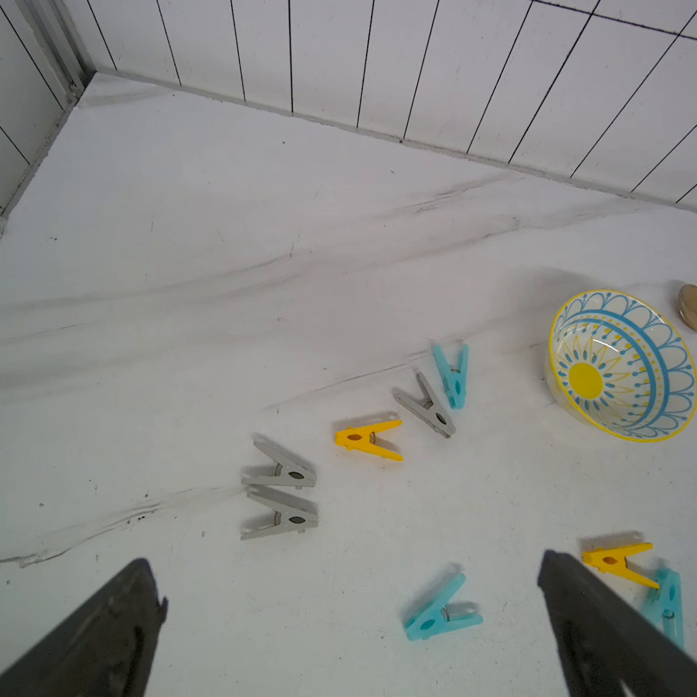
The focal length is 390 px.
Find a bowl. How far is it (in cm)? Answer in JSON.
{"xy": [621, 373], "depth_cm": 35.3}
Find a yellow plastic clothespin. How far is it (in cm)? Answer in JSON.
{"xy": [358, 439], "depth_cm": 31.6}
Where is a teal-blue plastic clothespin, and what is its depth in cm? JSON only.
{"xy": [431, 622], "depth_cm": 27.5}
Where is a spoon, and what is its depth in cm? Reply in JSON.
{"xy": [694, 308], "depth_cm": 39.1}
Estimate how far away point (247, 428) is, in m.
0.315
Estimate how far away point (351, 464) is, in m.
0.313
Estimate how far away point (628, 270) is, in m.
0.410
